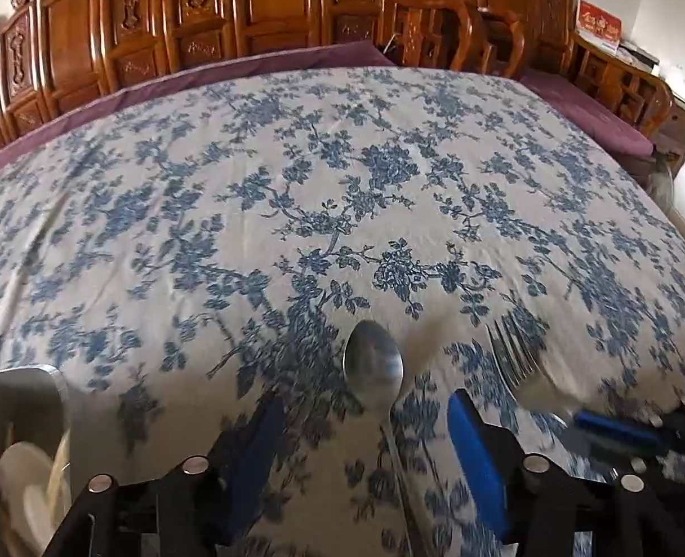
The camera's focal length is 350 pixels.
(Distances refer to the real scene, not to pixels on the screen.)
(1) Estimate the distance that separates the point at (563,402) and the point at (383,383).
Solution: 106 mm
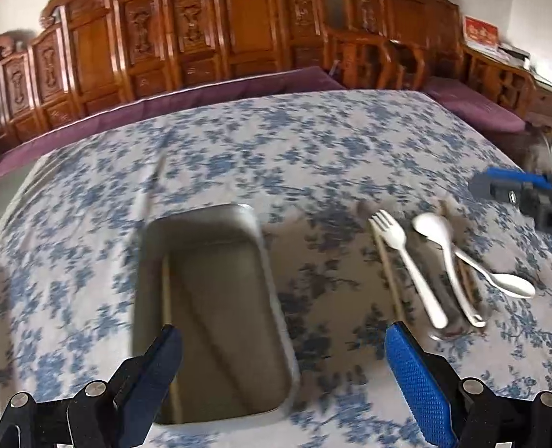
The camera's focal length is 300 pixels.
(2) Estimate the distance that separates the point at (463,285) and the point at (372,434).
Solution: 192 mm
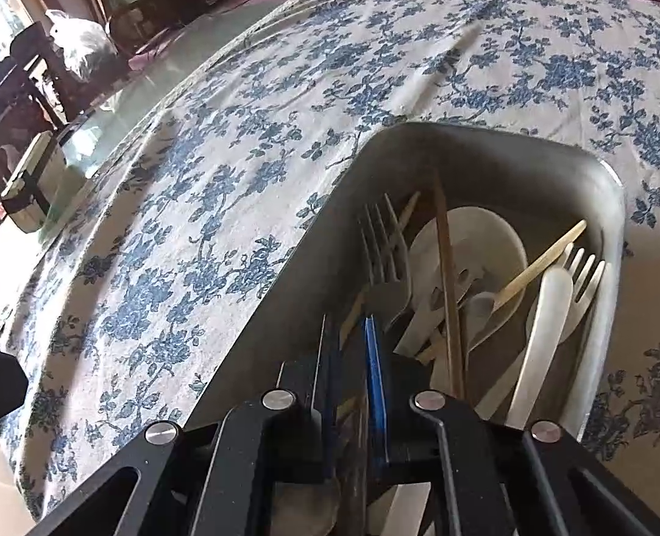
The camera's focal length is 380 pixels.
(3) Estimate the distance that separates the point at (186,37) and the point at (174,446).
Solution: 842 mm
